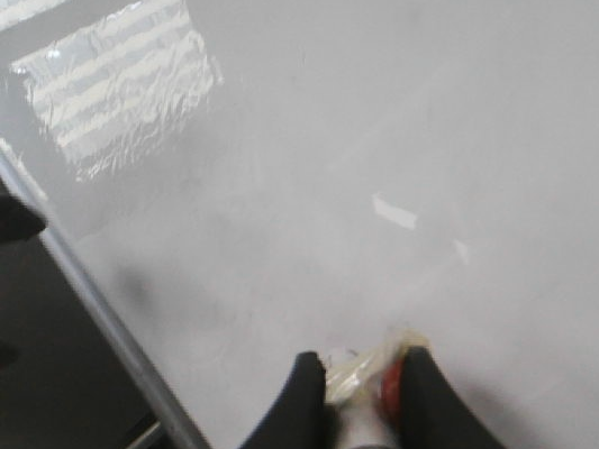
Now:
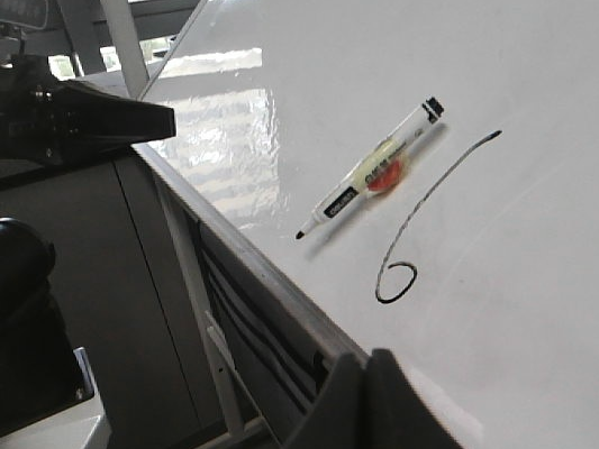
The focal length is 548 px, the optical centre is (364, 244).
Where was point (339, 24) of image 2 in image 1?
[179, 3]
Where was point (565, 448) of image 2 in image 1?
out of view
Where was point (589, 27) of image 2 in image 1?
[565, 88]
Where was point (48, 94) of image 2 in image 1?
out of view
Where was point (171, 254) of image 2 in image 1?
hidden
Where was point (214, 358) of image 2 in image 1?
hidden
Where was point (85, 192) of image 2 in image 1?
out of view
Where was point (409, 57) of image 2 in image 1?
[289, 90]
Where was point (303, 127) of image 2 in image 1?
[173, 182]
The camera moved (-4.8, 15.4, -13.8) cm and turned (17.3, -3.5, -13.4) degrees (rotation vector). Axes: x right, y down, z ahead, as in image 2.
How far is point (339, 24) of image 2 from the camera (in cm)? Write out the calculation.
Same point in image 1: (179, 3)
Lens distortion: small
Without the rotation = (179, 3) rotated by (-17.3, 3.5, 13.4) degrees = (266, 155)
Disparity in y = 155 - 24 = 131 px
Pixels from centre = 155 - 244 = -89 px
Depth = (focal length * move down - pixels from centre * move ahead) / disparity = (548 * 15.4 - (-89) * (-13.8)) / 131 = (8439.2 - 1228.2) / 131 = 7211 / 131 = 55.0 cm
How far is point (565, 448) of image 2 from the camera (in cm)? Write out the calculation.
Same point in image 1: out of view, so can't triangulate
Depth by eye ~ 24.3 cm
